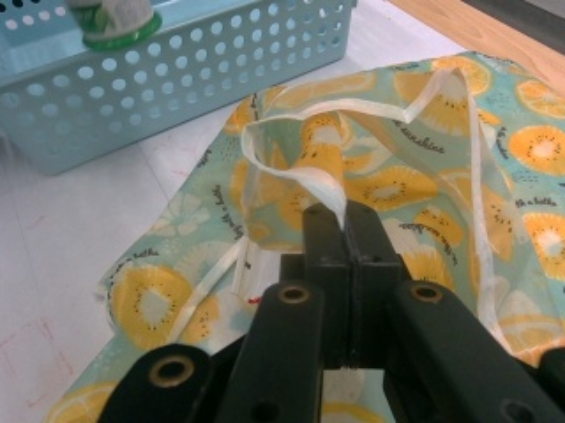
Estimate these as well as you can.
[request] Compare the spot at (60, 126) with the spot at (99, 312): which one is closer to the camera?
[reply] The spot at (99, 312).
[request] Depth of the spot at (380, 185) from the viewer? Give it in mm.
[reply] About 185 mm.
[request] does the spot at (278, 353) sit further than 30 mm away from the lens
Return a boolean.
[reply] True
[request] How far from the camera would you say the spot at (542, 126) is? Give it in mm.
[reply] About 275 mm.
